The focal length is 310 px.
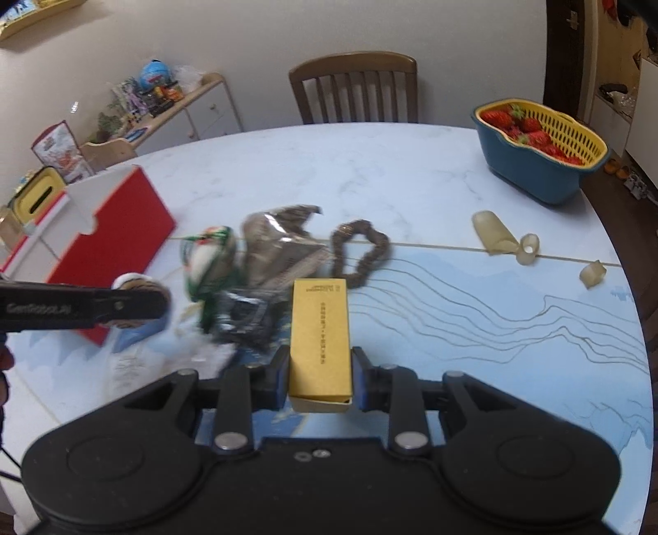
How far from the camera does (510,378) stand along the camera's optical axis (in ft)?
0.633

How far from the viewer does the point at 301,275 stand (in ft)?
0.828

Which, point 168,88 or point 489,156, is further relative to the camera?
point 168,88

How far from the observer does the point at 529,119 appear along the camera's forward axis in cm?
31.5

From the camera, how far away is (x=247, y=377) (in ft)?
0.292

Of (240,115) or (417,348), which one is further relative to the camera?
(240,115)

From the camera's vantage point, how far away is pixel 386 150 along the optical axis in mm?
412

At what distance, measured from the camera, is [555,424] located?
51 millimetres

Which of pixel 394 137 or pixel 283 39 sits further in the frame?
pixel 283 39

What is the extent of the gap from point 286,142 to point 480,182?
32.4cm

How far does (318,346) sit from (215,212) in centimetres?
32.2

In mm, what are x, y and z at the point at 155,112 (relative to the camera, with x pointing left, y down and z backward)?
(593, -597, -844)

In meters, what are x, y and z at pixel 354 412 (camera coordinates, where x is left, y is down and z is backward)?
(-0.023, 0.094, -0.205)

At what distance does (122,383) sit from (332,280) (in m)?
0.253

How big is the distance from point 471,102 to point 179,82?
1.129 metres

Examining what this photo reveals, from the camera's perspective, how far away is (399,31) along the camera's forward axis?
2.534 ft

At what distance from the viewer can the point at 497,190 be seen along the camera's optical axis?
320mm

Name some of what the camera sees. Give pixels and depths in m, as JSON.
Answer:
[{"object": "dark foil packet", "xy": [243, 315], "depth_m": 0.245}, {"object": "brown hair scrunchie", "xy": [362, 251], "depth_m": 0.299}, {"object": "red box", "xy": [117, 243], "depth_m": 0.305}, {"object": "yellow box", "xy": [320, 329], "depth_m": 0.143}]
